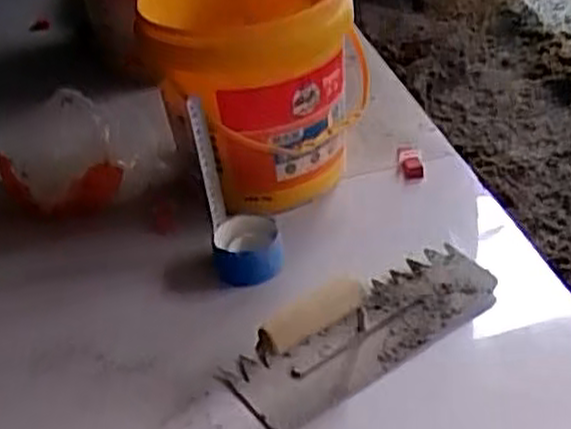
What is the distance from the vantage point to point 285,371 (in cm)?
74.9

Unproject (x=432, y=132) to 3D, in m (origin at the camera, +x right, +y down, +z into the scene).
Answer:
(0.201, -0.112, 1.081)

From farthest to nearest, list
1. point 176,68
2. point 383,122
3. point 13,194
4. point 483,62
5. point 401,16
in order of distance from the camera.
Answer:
1. point 401,16
2. point 483,62
3. point 383,122
4. point 13,194
5. point 176,68

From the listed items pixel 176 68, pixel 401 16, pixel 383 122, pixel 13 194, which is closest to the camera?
pixel 176 68

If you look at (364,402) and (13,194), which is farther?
(13,194)

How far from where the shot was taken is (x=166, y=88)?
0.888 m

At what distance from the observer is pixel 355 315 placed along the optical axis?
30.02 inches

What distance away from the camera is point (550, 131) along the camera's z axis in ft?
3.915

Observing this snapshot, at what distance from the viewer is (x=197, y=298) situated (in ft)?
2.767

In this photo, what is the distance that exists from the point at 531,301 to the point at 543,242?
8.9 centimetres

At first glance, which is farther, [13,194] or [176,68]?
[13,194]

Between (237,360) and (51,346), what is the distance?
20.6 cm

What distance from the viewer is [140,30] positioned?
881mm

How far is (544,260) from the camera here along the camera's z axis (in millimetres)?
821

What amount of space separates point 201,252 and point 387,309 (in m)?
0.216

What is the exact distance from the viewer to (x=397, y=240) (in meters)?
0.942

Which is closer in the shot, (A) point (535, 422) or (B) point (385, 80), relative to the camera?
(A) point (535, 422)

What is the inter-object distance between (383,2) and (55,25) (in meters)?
0.649

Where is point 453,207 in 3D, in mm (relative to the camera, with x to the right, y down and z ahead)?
(199, -8, 939)

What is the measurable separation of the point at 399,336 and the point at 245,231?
0.687ft

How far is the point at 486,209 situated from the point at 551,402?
0.930ft

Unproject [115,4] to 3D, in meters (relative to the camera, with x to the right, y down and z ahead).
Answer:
(-0.252, -0.312, 1.168)

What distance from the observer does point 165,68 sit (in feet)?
2.888
